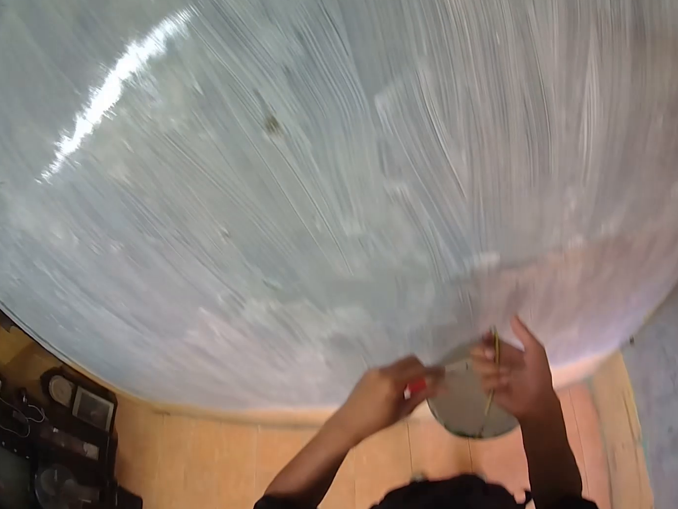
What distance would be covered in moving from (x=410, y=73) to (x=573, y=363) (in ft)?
4.02

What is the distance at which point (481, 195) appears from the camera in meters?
0.35

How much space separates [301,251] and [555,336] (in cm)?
75.0

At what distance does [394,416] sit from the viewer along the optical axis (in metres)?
0.32

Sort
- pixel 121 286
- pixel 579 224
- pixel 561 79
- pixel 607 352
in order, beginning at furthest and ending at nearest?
pixel 607 352
pixel 121 286
pixel 579 224
pixel 561 79

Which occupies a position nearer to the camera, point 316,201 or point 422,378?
point 422,378

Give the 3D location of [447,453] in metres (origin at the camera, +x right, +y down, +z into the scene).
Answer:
(0.549, 1.047, 1.258)

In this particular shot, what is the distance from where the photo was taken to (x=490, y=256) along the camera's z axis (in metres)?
0.44

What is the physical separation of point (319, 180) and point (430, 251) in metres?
0.20

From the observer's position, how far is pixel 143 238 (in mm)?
430

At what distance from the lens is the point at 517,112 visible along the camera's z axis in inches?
10.32

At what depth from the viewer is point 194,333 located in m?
0.68

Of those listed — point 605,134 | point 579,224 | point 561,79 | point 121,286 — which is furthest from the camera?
point 121,286

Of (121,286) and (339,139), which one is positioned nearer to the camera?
(339,139)

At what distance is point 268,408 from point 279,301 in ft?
2.96

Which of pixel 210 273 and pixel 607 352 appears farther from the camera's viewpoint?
pixel 607 352

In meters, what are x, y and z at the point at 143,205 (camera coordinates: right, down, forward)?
(-0.291, -0.070, 0.374)

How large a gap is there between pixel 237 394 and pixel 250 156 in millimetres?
1058

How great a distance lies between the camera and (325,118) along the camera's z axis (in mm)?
288

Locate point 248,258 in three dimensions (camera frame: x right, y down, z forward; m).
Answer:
(-0.140, 0.006, 0.457)

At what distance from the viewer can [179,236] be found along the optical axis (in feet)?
1.38

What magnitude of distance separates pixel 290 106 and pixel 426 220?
227 millimetres

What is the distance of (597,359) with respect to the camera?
2.831 ft
